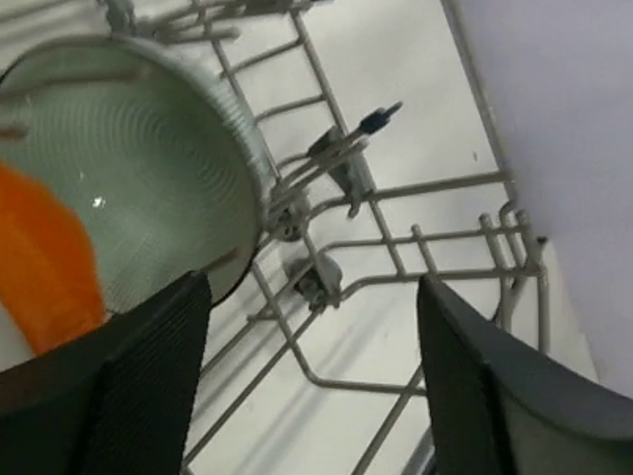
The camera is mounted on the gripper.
Seen from the camera, the spot at pixel (429,195) lies at a depth of 528mm.
The distance from the camera to the spot at pixel (30,343) comes out to 143mm.
The actual distance between the spot at pixel (43,2) and the spot at pixel (5,405) is close to 261mm.
Measured from the camera, the spot at pixel (3,19) is 267mm away.
